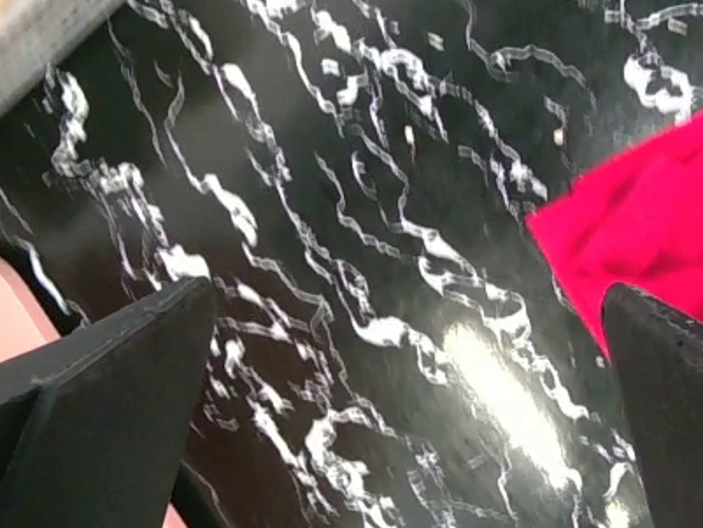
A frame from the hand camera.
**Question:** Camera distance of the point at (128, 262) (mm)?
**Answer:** The distance between the lens and the point at (128, 262) is 480 mm.

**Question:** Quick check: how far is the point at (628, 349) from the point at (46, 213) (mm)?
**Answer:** Between the point at (628, 349) and the point at (46, 213), the distance is 457 mm.

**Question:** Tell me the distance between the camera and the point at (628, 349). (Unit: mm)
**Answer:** The depth of the point at (628, 349) is 133 mm.

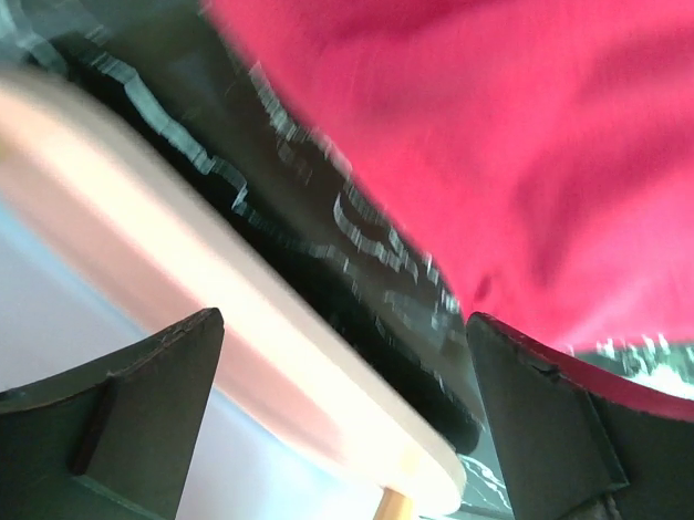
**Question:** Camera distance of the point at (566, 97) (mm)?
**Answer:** The distance between the lens and the point at (566, 97) is 110 mm.

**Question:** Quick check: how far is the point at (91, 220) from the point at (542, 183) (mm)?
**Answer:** Between the point at (91, 220) and the point at (542, 183), the distance is 224 mm.

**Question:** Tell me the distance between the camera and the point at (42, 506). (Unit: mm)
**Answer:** The depth of the point at (42, 506) is 66 mm.

